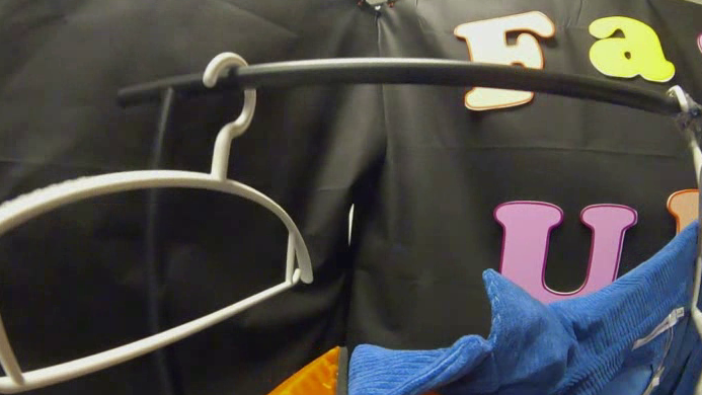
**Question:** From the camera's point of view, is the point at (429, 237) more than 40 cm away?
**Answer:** yes

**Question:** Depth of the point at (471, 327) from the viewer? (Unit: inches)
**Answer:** About 24.3 in from the camera.

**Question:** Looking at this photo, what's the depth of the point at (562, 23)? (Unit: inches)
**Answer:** The camera is 23.5 in from the point at (562, 23).

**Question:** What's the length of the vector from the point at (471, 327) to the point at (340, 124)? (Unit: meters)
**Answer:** Close to 0.612 m.

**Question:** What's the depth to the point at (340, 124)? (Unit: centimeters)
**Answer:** Close to 76.2 cm.

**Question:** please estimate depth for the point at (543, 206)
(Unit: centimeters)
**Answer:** It's about 57.8 cm away.

